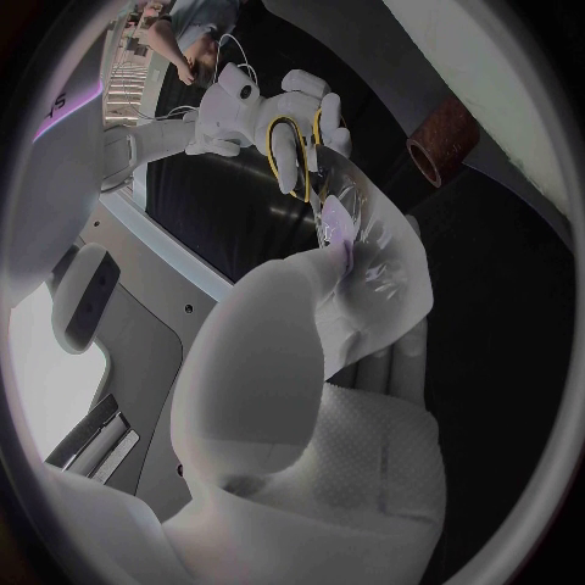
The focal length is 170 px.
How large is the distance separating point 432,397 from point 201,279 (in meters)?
1.624

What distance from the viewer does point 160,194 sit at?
3.498 feet

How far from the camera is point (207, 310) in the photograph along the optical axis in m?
1.310

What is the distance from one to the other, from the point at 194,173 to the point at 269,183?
591mm

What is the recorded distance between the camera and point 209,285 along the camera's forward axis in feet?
4.529

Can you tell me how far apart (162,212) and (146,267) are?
1.379ft

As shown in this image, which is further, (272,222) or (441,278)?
(272,222)

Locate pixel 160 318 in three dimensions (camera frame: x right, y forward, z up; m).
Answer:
(-1.059, 1.061, -0.168)

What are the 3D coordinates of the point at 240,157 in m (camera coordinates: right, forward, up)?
(-0.343, 0.912, 0.700)

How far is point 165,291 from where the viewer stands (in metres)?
1.147

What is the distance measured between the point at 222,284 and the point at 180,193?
743mm

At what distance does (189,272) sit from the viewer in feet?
4.314

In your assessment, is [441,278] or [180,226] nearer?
[441,278]

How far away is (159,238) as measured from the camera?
48.33 inches

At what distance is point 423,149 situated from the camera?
16.3cm

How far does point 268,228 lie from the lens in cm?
119.2

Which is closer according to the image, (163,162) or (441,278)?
(441,278)
